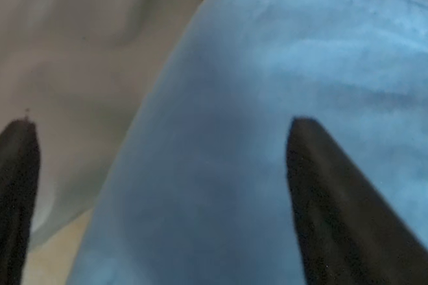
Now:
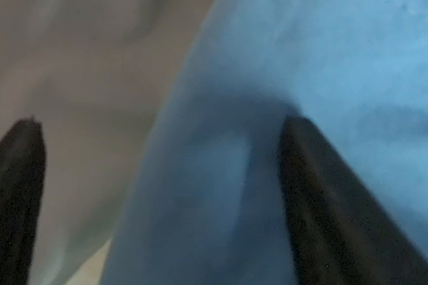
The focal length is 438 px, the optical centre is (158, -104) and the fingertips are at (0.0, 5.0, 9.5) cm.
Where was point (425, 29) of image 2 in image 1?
[366, 18]
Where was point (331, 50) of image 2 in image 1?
[296, 30]
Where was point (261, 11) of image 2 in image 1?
out of view
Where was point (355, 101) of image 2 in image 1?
[313, 77]
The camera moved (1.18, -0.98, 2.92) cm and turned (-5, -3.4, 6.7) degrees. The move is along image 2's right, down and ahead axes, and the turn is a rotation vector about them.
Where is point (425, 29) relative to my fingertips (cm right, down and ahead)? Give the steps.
Same point in image 1: (366, 18)
Lens distortion: small
Without the rotation = (366, 18) rotated by (5, 3.4, -6.7) degrees = (406, -46)
Disparity in y = -46 − 29 = -75 px
Pixels from centre = -46 − (-104) = 58 px
Depth = (focal length × move down − pixels from centre × move ahead) ÷ disparity = (438 × (-0.98) − 58 × 2.92) ÷ (-75) = (-429.24 − 169.36) ÷ (-75) = -598.6 ÷ (-75) = 8.0 cm
Right of the camera = (x − centre x) × depth ÷ focal length = (425 − 158) × 8.0 ÷ 438 = 4.9 cm
Down from the camera = (y − centre y) × depth ÷ focal length = (29 − (-104)) × 8.0 ÷ 438 = 2.4 cm
From the fingertips = (right, down, depth) − fingertips = (4.9, 2.4, 8.0) − (0.0, 5.0, 9.5) = (4.9, -2.6, -1.5) cm
Between the fingers? no
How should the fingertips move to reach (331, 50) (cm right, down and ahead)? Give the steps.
Same point in image 1: (296, 30)
Lens distortion: small
Without the rotation = (296, 30) rotated by (5, 3.4, -6.7) degrees = (334, -27)
Disparity in y = -27 − 50 = -77 px
Pixels from centre = -27 − (-104) = 77 px
Depth = (focal length × move down − pixels from centre × move ahead) ÷ disparity = (438 × (-0.98) − 77 × 2.92) ÷ (-77) = (-429.24 − 224.84) ÷ (-77) = -654.08 ÷ (-77) = 8.5 cm
Right of the camera ≈ 3.4 cm
Down from the camera ≈ 2.8 cm
From the fingertips = (right, down, depth) − fingertips = (3.4, 2.8, 8.5) − (0.0, 5.0, 9.5) = (3.4, -2.2, -1.0) cm
Between the fingers? no
